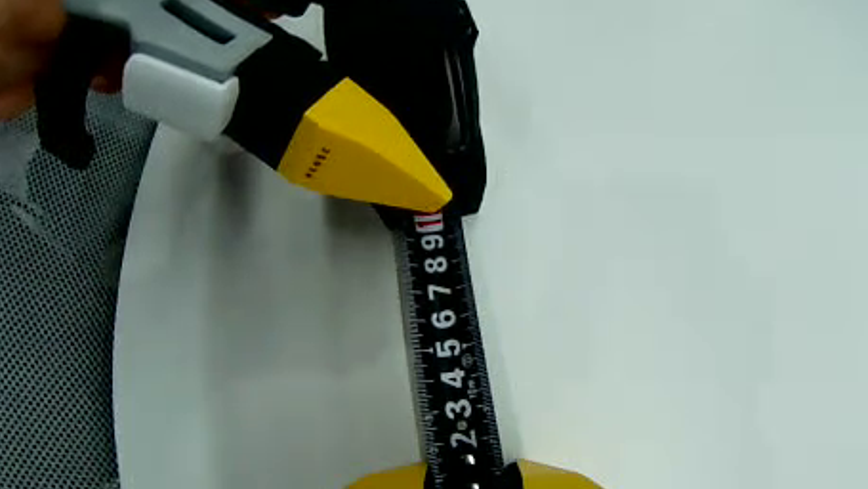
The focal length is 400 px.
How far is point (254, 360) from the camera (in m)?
0.14
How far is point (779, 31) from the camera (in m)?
0.21
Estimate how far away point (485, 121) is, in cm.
17.6
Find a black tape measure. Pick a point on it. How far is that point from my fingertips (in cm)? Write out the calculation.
Where the fingertips would meet: at (490, 458), depth ≈ 12.5 cm
Black tape measure: at (453, 392), depth ≈ 11.9 cm
Forward = object depth - fingertip depth = 11.9 - 12.5 = -0.6 cm
Right of the fingertips ≈ -1.2 cm
Down from the fingertips ≈ -2.6 cm
Distance = √(forward² + right² + down²) = √((-0.6)² + (-1.2)² + (-2.6)²) = 2.9 cm
